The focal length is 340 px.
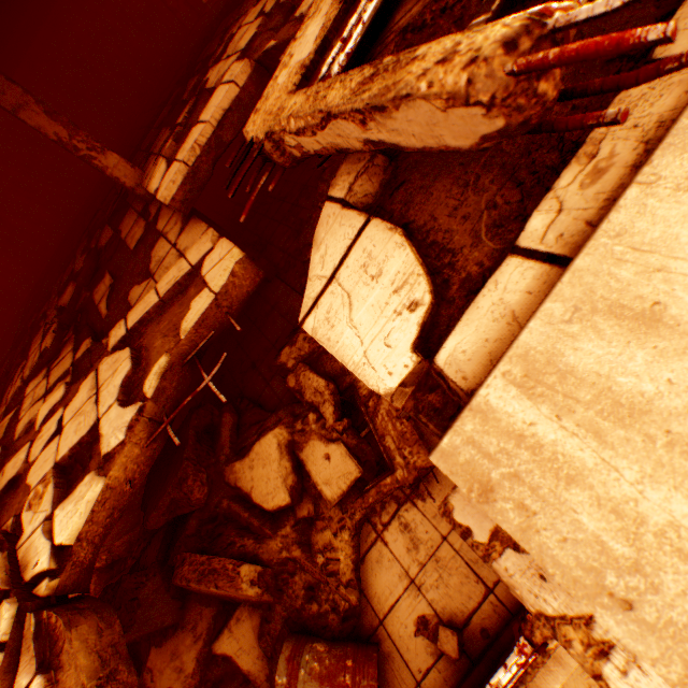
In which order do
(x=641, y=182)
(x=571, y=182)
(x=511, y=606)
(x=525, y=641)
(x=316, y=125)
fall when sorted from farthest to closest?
(x=511, y=606) > (x=525, y=641) > (x=316, y=125) > (x=571, y=182) > (x=641, y=182)

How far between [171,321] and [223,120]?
2556 mm

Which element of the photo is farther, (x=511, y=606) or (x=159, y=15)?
(x=159, y=15)

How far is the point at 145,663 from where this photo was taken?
420cm

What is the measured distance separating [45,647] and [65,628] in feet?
0.61

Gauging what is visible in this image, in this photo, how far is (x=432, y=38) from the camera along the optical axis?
1.31 m

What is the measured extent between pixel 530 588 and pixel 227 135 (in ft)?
16.7

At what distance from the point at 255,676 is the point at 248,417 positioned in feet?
10.2

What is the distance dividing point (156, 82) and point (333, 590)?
1449 centimetres

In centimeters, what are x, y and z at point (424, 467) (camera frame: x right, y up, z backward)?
(88, -135, -377)

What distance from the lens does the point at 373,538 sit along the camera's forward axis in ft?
13.0

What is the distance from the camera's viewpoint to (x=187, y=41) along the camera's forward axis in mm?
10664

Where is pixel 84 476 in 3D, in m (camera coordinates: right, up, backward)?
(-2.40, -1.23, -3.19)

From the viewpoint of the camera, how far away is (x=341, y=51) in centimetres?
129

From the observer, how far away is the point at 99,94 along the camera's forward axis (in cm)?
1044

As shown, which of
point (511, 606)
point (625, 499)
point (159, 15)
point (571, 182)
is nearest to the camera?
point (625, 499)

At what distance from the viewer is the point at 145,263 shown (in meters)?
5.48

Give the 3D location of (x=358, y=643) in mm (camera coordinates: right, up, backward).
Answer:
(140, -2886, -3316)

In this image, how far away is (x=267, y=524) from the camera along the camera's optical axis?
14.4ft

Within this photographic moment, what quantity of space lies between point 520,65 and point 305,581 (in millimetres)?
4731

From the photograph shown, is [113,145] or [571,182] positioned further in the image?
[113,145]

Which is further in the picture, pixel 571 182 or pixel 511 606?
pixel 511 606

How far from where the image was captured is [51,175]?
10.6m
